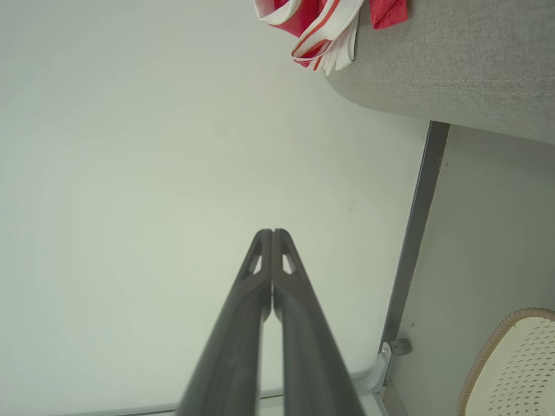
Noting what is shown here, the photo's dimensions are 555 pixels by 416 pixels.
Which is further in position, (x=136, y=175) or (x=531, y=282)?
(x=136, y=175)

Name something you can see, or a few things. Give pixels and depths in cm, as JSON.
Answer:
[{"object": "seat", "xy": [492, 63], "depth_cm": 15.9}]

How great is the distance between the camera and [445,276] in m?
0.663

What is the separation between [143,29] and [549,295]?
79.7cm

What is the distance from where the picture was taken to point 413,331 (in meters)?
0.793

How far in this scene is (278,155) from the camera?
23.69 inches

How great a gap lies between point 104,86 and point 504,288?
81.6 cm

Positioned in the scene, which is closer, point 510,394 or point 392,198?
point 510,394

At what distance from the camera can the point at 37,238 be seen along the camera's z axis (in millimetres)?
582

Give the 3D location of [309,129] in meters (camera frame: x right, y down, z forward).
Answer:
(0.065, -0.160, 0.590)

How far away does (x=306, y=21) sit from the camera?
10.71 inches

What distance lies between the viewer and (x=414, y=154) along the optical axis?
64.4cm

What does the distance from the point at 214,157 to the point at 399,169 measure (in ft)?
1.359

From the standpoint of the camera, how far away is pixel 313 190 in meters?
0.644

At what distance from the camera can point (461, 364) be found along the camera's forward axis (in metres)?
0.607

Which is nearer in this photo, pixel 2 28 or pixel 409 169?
pixel 2 28

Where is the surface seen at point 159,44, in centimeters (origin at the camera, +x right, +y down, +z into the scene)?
(-20.0, -27.7, 49.6)

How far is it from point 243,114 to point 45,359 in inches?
31.94
